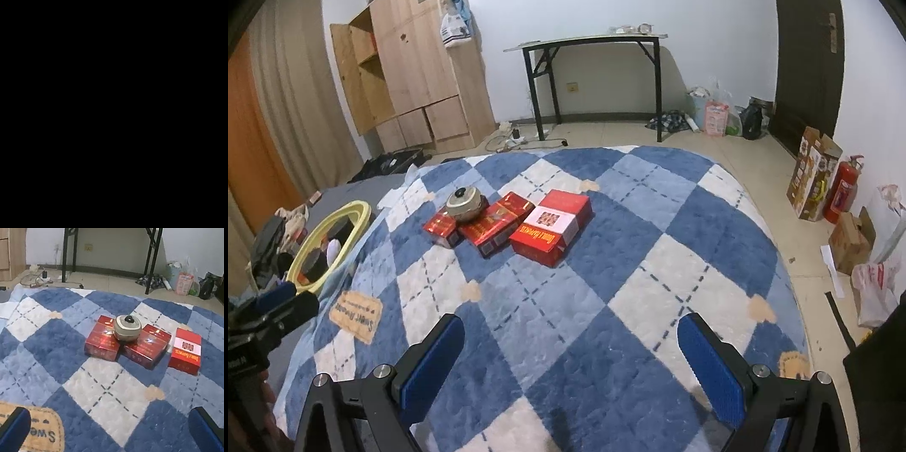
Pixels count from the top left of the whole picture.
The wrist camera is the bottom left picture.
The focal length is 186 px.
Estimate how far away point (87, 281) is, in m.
1.697
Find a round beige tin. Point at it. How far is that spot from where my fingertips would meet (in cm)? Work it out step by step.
Where the fingertips would meet: at (108, 404), depth: about 13.1 cm
Round beige tin: at (127, 328), depth: about 28.2 cm
Forward = object depth - fingertip depth = 28.2 - 13.1 = 15.1 cm
Right of the fingertips: about 2.9 cm
Down from the fingertips: about -7.7 cm
Distance = sqrt(forward^2 + right^2 + down^2) = sqrt(15.1^2 + 2.9^2 + (-7.7)^2) = 17.2 cm
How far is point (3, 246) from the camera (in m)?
1.316
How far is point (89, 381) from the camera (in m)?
0.268
